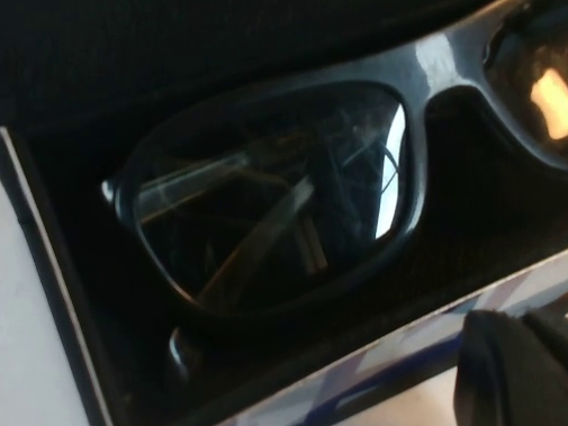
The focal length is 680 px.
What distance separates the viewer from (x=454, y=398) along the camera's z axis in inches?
4.73

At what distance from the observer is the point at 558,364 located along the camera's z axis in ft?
0.31

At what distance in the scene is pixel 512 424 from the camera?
0.258ft

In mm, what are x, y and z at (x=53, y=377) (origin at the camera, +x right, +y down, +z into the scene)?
(-43, 30, 125)

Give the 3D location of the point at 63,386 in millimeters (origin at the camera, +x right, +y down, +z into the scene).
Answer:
(-41, 32, 124)

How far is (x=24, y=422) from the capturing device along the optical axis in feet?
0.40

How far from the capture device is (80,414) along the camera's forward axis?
122mm

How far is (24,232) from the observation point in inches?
5.39

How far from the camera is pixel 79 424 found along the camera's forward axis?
121 mm

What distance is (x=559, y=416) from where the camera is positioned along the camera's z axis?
8.1 centimetres

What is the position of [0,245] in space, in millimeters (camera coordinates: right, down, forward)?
(-57, 7, 136)

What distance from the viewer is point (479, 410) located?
10.1 centimetres
